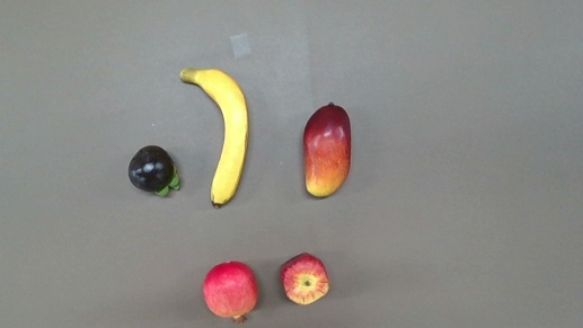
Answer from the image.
**Question:** In this photo, which way should my eyes move to go from the banana to the apple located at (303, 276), left or right?
**Answer:** Right.

**Question:** The gripper is over the apple and must go to the banana. Which way across the image should it move, right or left?
**Answer:** Left.

